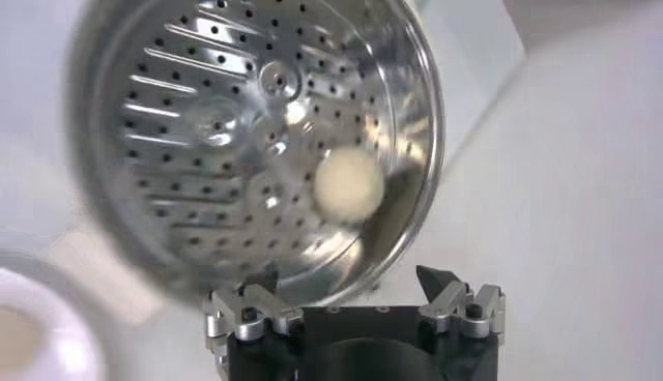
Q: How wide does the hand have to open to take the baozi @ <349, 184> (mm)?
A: 71
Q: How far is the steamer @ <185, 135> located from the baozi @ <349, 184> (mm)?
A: 151
